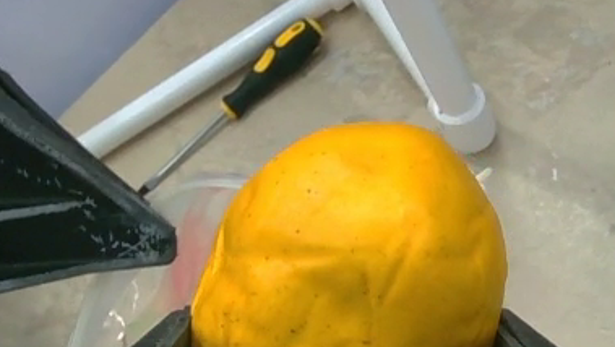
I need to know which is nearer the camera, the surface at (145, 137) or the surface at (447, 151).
Closer: the surface at (447, 151)
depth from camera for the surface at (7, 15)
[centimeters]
The depth is 64.8cm.
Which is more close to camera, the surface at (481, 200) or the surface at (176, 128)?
The surface at (481, 200) is closer to the camera.
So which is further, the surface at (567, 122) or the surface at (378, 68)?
The surface at (378, 68) is deeper.
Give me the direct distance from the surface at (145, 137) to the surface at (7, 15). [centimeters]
16.8cm or so.
